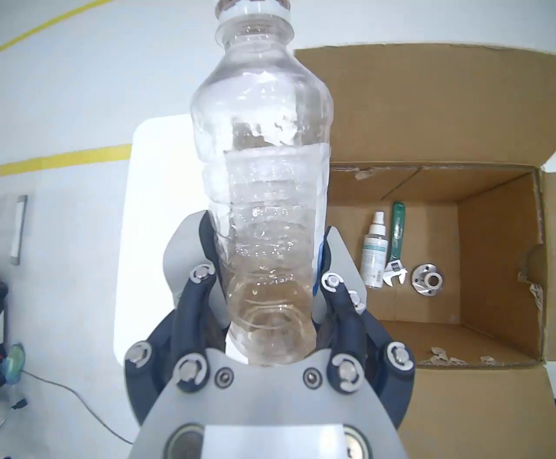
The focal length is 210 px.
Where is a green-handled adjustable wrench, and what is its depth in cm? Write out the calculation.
Pixel: (394, 268)
Edges: (394, 276), (404, 204)
Size in the image = √((404 − 394)² + (276 − 204)²) = 73 px
Real size ≈ 13.2 cm
Depth = focal length × real size ÷ size in the image = 210 × 13.2 ÷ 73 = 38.0 cm
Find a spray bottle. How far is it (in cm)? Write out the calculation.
Pixel: (375, 246)
Edges: (370, 287), (379, 211)
Size in the image = √((379 − 370)² + (287 − 211)²) = 77 px
Real size ≈ 13.6 cm
Depth = focal length × real size ÷ size in the image = 210 × 13.6 ÷ 77 = 37.1 cm
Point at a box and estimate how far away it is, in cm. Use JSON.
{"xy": [450, 131], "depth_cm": 20.4}
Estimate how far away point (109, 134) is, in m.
1.264
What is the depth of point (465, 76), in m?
0.165
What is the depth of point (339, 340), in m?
0.068
